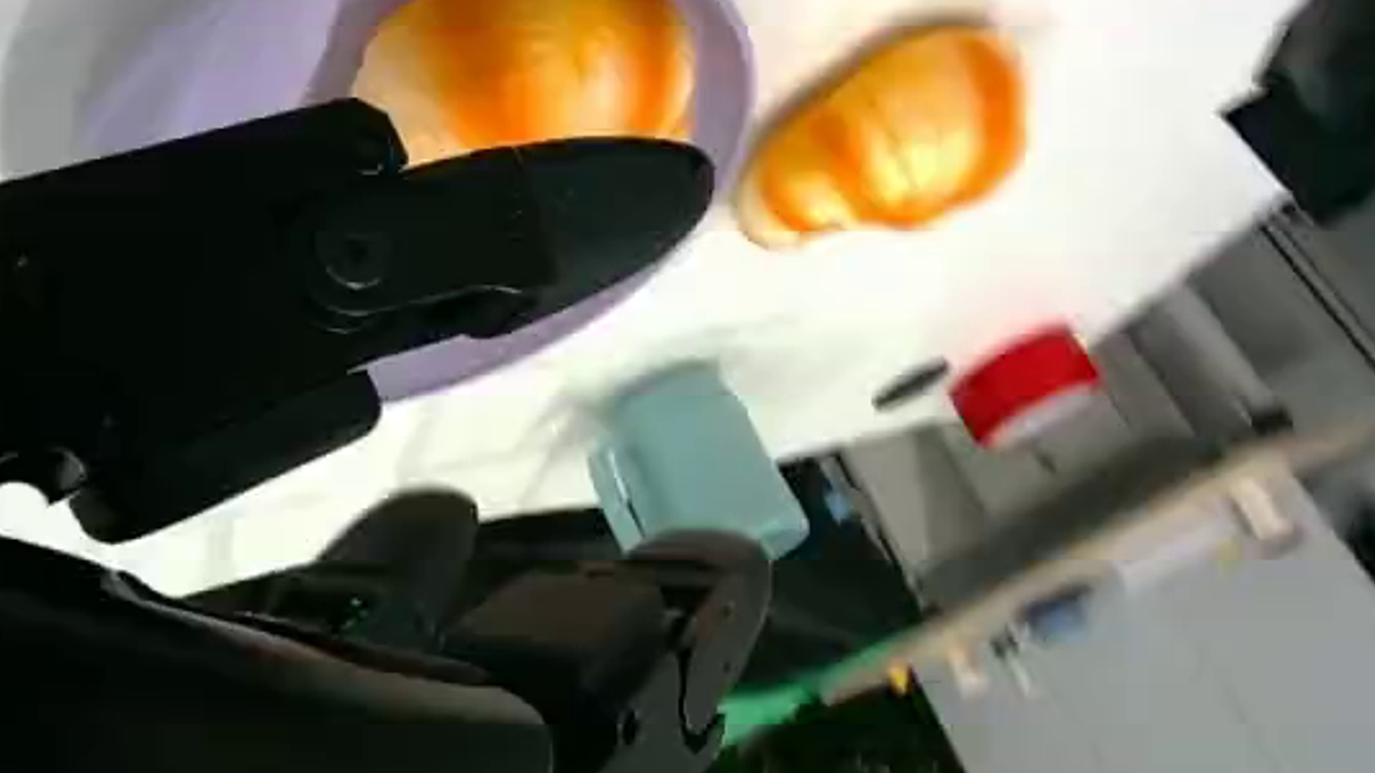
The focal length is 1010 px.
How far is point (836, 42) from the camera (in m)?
0.324
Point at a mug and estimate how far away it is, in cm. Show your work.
Location: (679, 463)
Opposite edges: (609, 526), (758, 440)
Size in pixels = √((758 - 609)² + (526 - 440)²) = 172 px
True size ≈ 8.5 cm
Distance from the camera = focal length × true size / size in pixels = 1010 × 8.5 / 172 = 49.9 cm
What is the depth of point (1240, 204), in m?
0.613
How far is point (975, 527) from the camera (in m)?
1.978
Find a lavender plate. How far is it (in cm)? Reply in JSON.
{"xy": [273, 42], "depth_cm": 22.9}
